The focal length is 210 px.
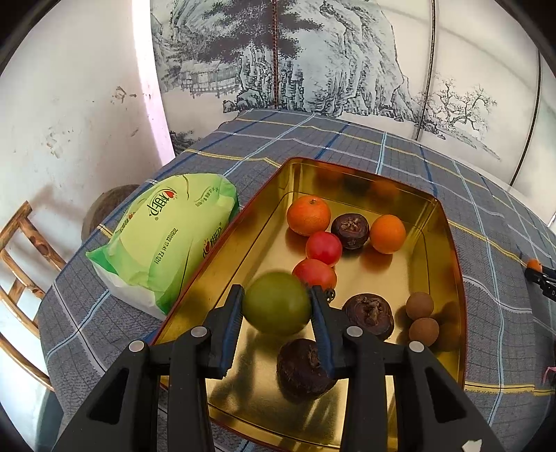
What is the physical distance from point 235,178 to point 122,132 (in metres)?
0.73

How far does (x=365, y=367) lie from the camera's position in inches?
2.17

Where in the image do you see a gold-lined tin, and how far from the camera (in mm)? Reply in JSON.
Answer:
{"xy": [448, 277], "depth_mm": 131}

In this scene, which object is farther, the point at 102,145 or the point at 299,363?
the point at 102,145

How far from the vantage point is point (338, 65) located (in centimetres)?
47.8

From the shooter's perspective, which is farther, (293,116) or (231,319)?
(293,116)

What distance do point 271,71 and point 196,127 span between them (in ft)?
1.26

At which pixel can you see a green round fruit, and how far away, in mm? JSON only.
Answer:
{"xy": [276, 307], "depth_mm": 96}

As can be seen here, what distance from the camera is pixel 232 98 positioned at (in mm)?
633

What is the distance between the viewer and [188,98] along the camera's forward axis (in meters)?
0.65

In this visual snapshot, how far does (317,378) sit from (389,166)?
1.166ft

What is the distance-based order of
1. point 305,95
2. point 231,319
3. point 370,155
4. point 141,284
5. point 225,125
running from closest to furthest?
point 231,319 → point 141,284 → point 370,155 → point 225,125 → point 305,95

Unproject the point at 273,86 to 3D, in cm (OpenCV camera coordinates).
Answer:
(-1.1, -48.9, 57.7)

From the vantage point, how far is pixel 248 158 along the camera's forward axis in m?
0.33

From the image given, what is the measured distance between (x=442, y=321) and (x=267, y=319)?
13.6 centimetres

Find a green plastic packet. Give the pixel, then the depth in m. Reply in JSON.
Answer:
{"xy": [166, 236], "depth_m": 0.134}

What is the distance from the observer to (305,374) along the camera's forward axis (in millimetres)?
98

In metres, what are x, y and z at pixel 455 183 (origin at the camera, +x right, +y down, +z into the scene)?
(0.362, -0.106, 0.311)

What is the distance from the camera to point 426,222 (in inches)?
7.77

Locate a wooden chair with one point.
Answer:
(41, 244)

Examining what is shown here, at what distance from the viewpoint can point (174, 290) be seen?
0.12m
